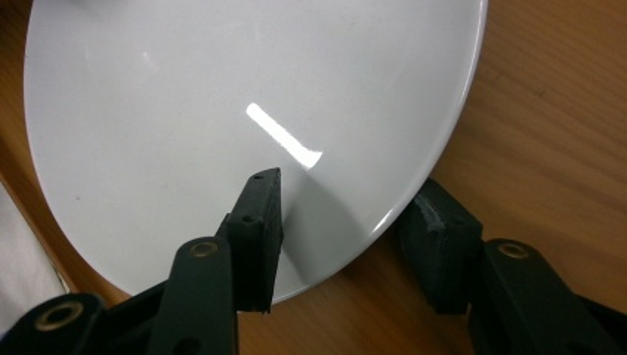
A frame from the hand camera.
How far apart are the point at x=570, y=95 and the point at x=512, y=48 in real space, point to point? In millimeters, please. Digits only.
24
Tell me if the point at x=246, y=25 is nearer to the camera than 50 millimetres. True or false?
false
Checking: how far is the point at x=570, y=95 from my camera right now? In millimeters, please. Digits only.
101
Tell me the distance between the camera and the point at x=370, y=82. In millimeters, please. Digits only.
90
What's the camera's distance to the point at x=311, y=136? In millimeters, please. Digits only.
98
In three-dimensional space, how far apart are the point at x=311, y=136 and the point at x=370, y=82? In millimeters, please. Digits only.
23
